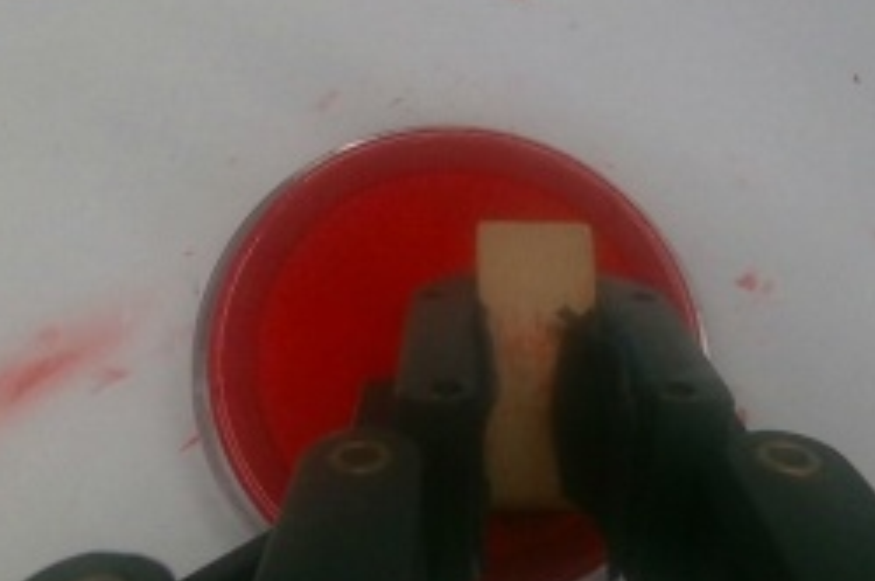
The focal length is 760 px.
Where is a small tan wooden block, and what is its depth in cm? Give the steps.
Location: (537, 274)
Edge pixels: (535, 225), (535, 509)
Apparent size = 509 - 225 = 284 px
Actual size: about 3.4 cm
Depth = focal length * actual size / apparent size = 760 * 3.4 / 284 = 9.1 cm
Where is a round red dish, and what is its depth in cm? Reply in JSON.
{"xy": [358, 232], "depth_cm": 12.2}
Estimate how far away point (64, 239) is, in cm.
13.1
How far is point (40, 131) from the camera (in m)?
0.14
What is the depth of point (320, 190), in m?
0.12
